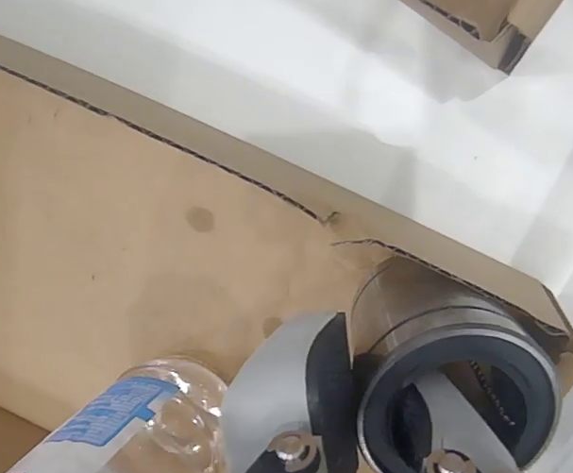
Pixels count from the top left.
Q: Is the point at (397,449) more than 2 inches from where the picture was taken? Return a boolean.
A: true
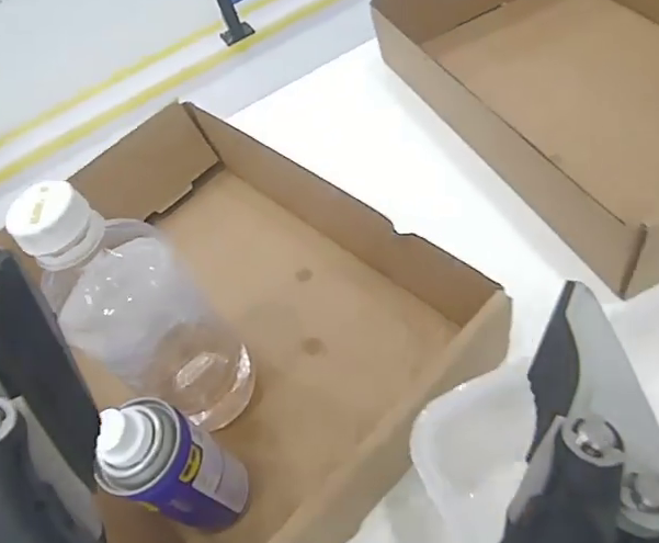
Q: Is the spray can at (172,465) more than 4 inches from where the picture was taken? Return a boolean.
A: true
